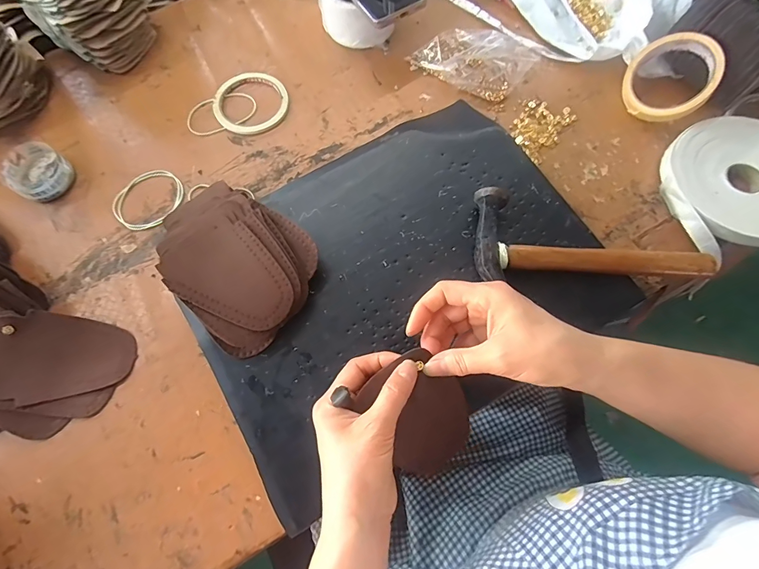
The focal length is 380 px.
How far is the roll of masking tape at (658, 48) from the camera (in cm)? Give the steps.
Opposite edges: (623, 77), (723, 76)
Real size across the view: about 12.1 cm
Size in the image = sqrt((723 - 623)^2 + (77 - 76)^2) = 100 px
Depth = focal length * real size / size in the image = 380 * 12.1 / 100 = 46.0 cm
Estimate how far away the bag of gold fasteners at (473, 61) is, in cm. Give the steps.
Opposite edges: (407, 59), (540, 56)
Real size across the view: about 17.4 cm
Size in the image = sqrt((540 - 407)^2 + (59 - 56)^2) = 133 px
Depth = focal length * real size / size in the image = 380 * 17.4 / 133 = 49.7 cm
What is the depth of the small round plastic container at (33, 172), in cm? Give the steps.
Opposite edges: (10, 151), (64, 194)
Real size across the view: about 8.2 cm
Size in the image = sqrt((64 - 10)^2 + (194 - 151)^2) = 69 px
Depth = focal length * real size / size in the image = 380 * 8.2 / 69 = 45.2 cm
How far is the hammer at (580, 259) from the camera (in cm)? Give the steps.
Opposite edges: (474, 257), (715, 259)
Real size across the view: about 24.9 cm
Size in the image = sqrt((715 - 474)^2 + (259 - 257)^2) = 241 px
Depth = focal length * real size / size in the image = 380 * 24.9 / 241 = 39.3 cm
